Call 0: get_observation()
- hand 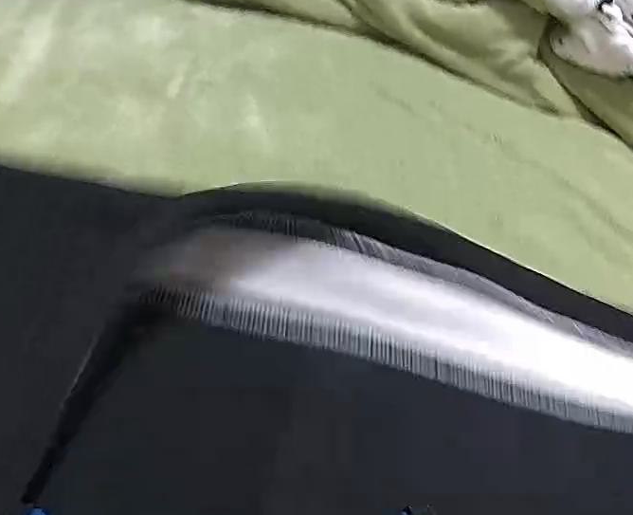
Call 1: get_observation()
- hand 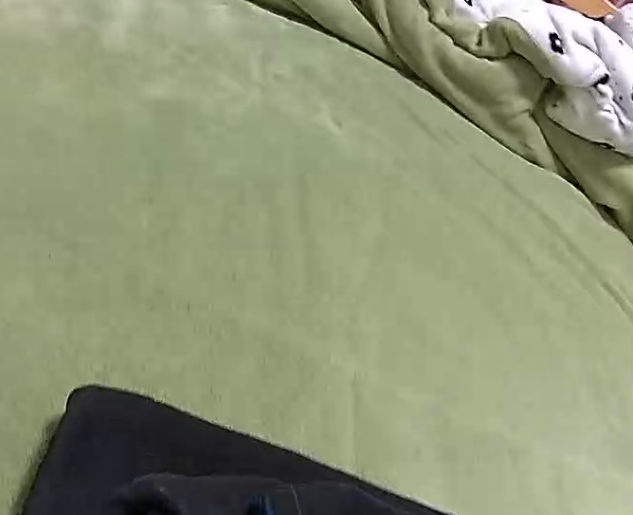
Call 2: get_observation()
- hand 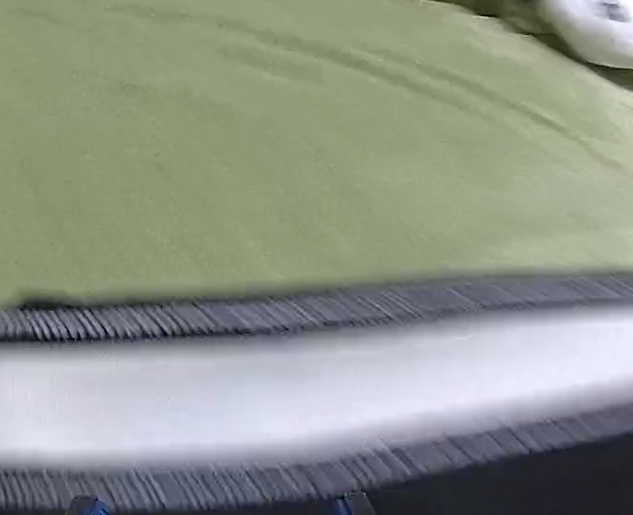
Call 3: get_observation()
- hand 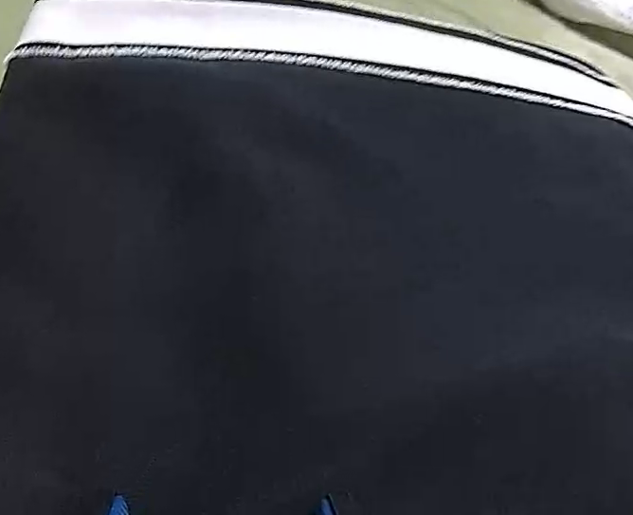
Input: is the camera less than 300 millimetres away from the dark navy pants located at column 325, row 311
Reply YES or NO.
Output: YES
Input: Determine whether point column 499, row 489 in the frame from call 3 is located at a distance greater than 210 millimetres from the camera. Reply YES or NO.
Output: NO
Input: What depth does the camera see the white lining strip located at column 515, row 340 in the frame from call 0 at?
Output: 258 millimetres
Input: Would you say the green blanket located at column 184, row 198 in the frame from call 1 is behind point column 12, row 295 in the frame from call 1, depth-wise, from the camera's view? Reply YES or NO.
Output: YES
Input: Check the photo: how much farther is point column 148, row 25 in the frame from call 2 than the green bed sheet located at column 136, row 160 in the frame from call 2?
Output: 128 millimetres
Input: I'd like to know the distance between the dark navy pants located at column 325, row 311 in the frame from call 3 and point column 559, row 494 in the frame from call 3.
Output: 75 millimetres
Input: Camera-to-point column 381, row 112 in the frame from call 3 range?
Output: 223 millimetres
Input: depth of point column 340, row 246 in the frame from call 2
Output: 246 millimetres
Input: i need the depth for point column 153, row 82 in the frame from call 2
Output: 323 millimetres
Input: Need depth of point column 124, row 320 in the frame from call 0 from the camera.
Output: 213 millimetres
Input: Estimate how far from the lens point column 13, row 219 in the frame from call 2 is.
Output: 217 millimetres
